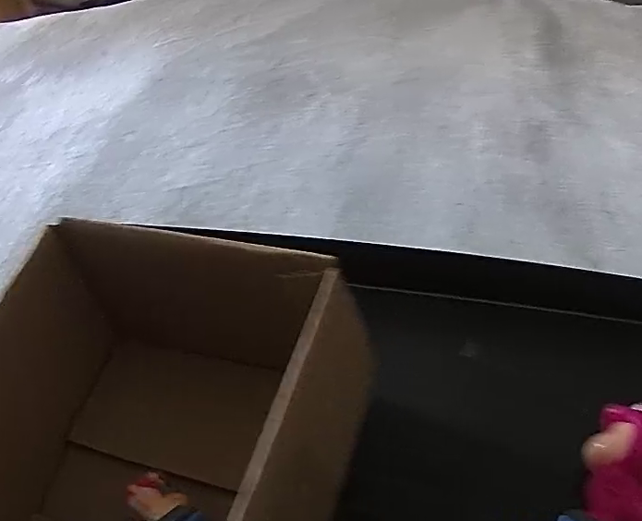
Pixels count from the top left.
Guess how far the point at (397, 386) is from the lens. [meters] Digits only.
0.341
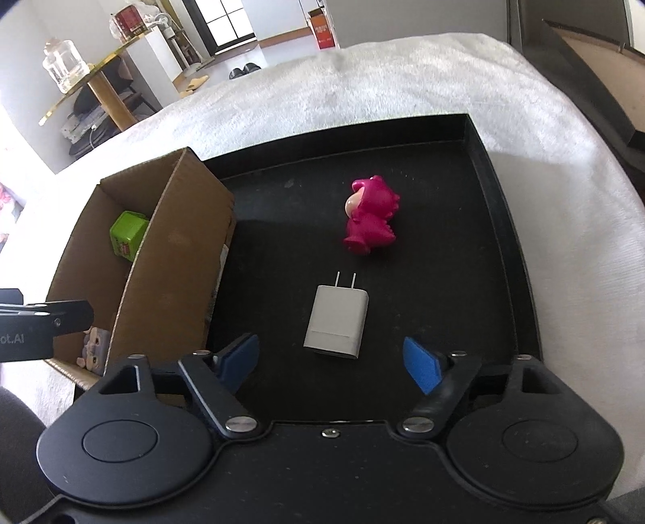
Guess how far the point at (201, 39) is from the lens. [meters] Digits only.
2.239
